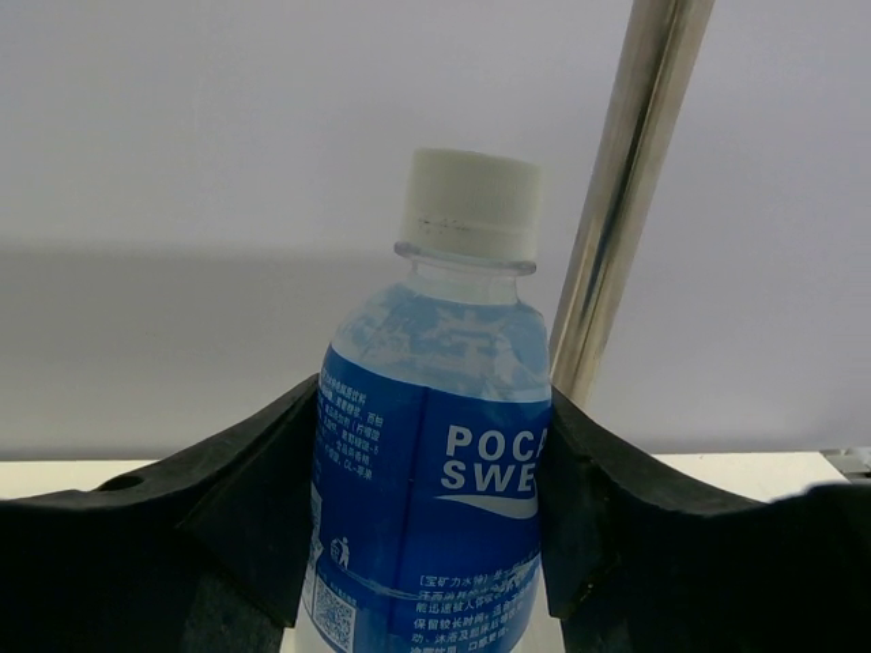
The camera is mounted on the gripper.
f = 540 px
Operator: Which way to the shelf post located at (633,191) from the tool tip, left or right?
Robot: From what I can see, right.
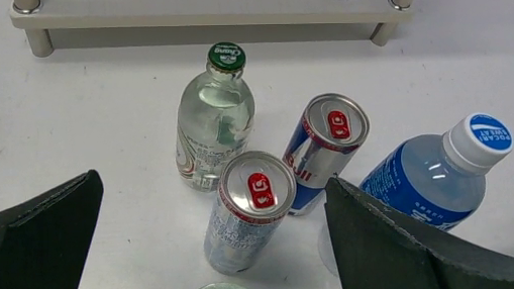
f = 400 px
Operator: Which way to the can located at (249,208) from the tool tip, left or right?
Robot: From what I can see, right.
